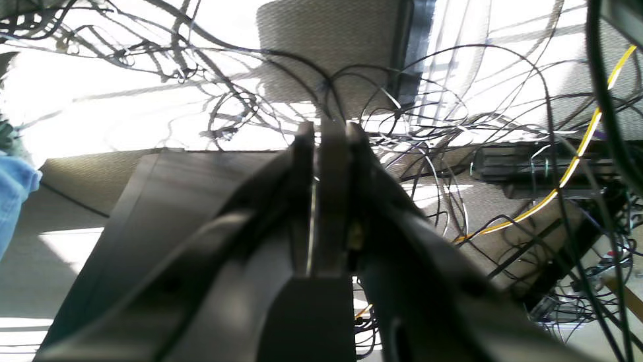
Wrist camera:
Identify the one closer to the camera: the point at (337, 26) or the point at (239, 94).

the point at (337, 26)

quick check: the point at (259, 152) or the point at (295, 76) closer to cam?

the point at (295, 76)

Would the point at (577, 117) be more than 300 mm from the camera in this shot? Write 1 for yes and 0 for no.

1

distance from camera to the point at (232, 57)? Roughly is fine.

646 mm

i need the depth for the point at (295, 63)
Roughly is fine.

643 mm

